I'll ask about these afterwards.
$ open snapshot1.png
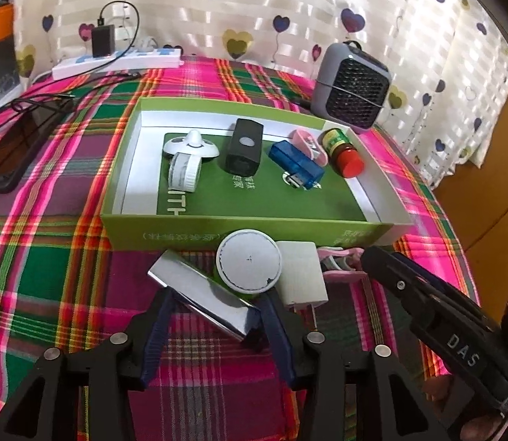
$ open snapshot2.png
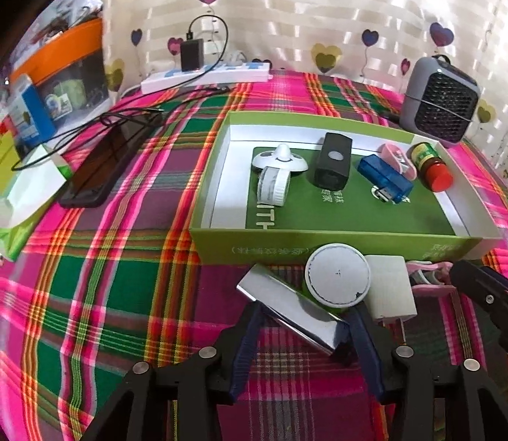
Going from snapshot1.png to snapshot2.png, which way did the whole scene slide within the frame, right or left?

right

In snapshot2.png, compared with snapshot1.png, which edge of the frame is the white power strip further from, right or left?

left

